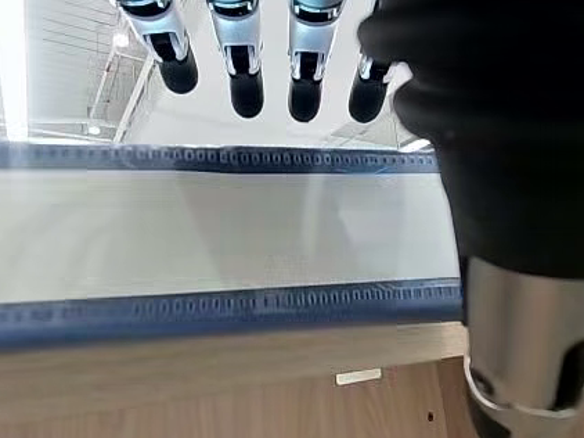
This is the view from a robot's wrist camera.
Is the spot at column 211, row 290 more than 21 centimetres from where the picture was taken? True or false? False
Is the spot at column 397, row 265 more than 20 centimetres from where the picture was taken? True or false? False
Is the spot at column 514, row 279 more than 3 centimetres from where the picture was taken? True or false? True
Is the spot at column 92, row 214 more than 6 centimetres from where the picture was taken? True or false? True
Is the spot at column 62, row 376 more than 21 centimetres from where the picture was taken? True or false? False
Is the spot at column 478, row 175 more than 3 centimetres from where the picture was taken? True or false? True
